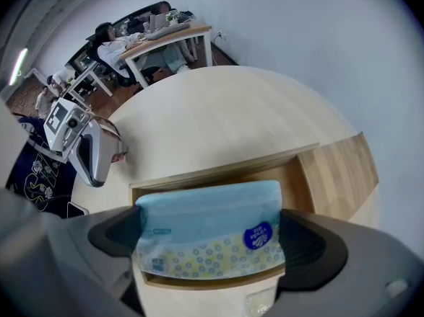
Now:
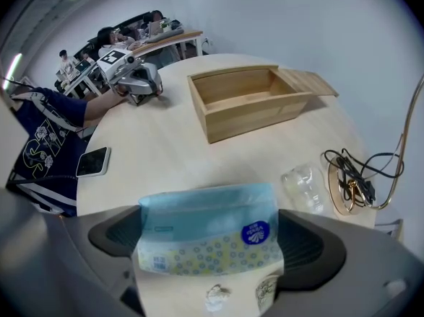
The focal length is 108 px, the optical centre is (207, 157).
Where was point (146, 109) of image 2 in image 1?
[114, 173]
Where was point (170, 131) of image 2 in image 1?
hidden
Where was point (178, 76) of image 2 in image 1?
[155, 112]
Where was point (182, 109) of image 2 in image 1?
hidden
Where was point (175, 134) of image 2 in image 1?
hidden
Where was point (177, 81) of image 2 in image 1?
[151, 126]
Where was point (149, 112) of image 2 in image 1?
[115, 180]
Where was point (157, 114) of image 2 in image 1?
[123, 189]
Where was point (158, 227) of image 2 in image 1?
on the gripper
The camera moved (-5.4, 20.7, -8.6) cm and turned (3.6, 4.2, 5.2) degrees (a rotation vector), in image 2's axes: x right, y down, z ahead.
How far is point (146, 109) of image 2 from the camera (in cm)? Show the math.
Match in image 1: (114, 173)
Lens distortion: too large to triangulate
Depth by eye ≈ 27.2 cm
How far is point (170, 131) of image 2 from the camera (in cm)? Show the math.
Match in image 1: hidden, so can't triangulate
Depth by eye ≈ 23.4 cm
